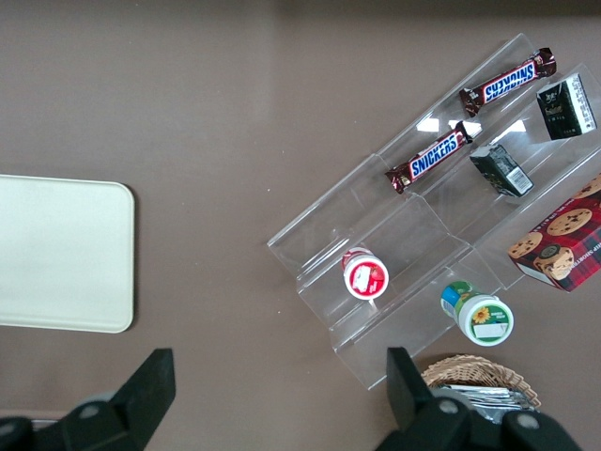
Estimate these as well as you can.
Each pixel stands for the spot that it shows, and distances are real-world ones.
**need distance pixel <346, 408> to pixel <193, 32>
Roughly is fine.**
26 in

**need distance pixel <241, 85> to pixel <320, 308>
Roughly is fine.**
15 in

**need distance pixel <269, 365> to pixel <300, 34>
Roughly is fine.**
21 in

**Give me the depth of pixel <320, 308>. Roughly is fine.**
24 in

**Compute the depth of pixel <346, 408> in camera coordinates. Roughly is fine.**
25 in

